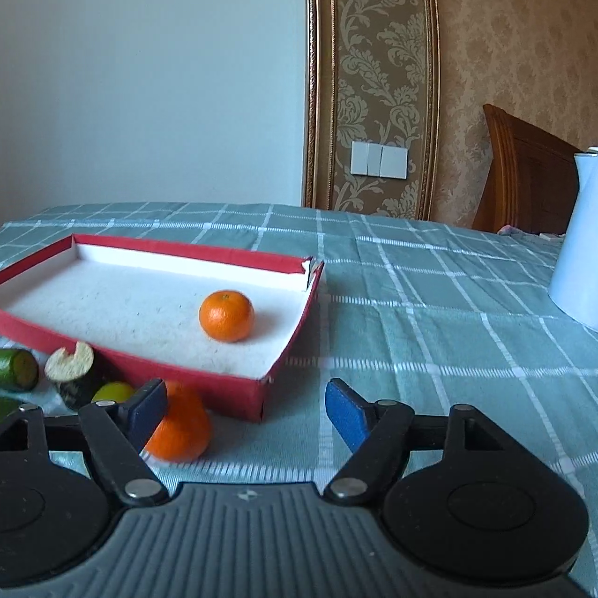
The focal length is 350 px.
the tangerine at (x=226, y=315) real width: 1.7 in
